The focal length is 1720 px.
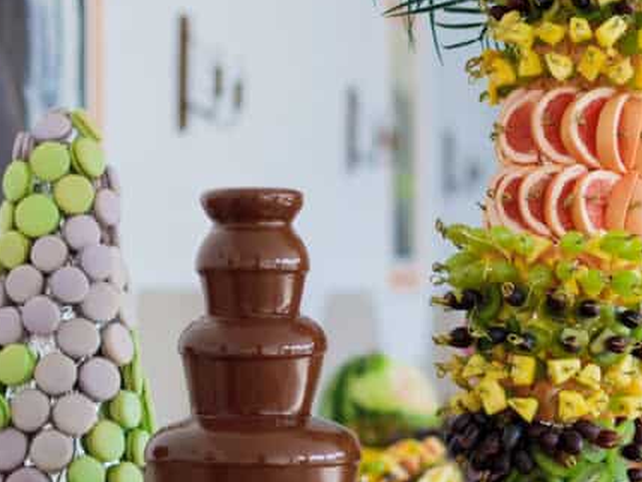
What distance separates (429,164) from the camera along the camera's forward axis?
24.0ft

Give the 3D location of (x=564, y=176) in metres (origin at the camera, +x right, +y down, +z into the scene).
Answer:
(0.28, -0.07, 1.95)

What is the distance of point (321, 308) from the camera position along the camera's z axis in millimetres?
5505

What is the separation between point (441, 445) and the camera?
138 inches

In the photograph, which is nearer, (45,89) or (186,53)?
(45,89)

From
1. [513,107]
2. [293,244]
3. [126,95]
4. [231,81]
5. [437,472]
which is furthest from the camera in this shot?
[231,81]

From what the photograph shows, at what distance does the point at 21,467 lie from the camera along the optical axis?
2.14m

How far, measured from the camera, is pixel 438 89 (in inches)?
375

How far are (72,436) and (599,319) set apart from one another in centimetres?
68

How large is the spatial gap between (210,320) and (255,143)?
3.33 meters

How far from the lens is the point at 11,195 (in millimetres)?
2173

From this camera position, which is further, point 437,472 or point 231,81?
point 231,81

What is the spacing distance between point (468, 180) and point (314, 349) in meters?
7.50

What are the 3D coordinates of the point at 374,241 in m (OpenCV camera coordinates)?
(0.19, 0.00, 6.27)

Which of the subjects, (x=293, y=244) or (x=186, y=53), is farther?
(x=186, y=53)

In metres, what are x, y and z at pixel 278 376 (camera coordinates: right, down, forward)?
(-0.04, 0.13, 1.61)

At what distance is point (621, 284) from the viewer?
1851 mm

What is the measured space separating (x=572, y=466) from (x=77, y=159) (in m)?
0.73

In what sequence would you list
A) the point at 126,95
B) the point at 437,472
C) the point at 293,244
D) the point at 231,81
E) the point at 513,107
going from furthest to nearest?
the point at 231,81 > the point at 126,95 > the point at 437,472 > the point at 513,107 > the point at 293,244

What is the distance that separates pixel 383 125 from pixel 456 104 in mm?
3607

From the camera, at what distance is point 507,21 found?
194 centimetres

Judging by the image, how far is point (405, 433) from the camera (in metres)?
3.78

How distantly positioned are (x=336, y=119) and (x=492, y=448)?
401cm
